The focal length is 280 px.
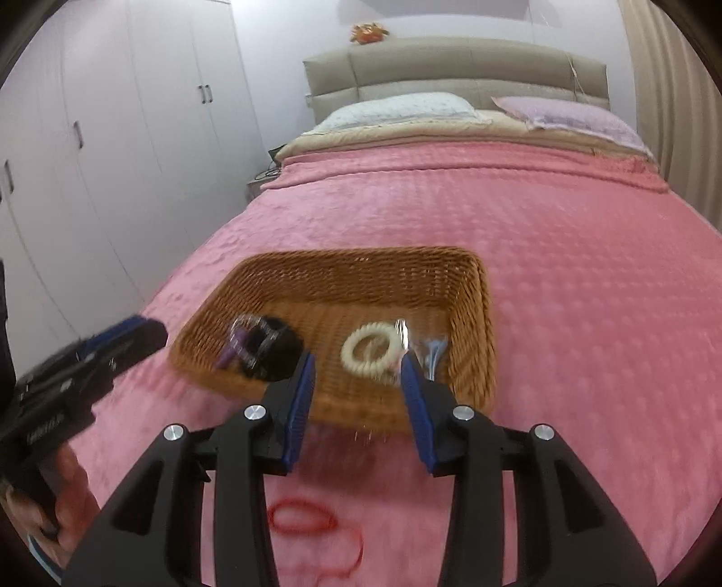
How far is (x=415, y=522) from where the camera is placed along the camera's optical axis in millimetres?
139

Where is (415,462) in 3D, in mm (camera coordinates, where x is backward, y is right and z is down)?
(-176, 41, 124)

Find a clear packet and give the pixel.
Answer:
[429,350]

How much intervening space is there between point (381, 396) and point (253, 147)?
77.66 inches

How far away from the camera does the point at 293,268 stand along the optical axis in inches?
13.02

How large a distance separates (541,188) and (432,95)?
70.0 cm

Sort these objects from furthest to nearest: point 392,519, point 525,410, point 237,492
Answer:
point 525,410 → point 392,519 → point 237,492

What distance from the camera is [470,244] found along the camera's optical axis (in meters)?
0.387

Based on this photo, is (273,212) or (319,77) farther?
(319,77)

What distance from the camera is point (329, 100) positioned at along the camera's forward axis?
4.316 feet

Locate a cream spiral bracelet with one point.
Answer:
(370, 349)

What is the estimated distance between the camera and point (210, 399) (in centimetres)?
24.7

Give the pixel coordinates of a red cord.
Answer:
(302, 516)

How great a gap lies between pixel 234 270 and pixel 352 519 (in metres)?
0.299

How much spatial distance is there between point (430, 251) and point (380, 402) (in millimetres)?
154

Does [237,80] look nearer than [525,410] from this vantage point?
No

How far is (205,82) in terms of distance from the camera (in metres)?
1.096

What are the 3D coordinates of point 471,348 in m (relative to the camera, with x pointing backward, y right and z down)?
(-0.192, 0.082, 0.040)

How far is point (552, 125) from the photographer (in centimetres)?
72.4

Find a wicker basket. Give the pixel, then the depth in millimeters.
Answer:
(361, 280), 308 millimeters

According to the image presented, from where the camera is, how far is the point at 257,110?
159.3 cm
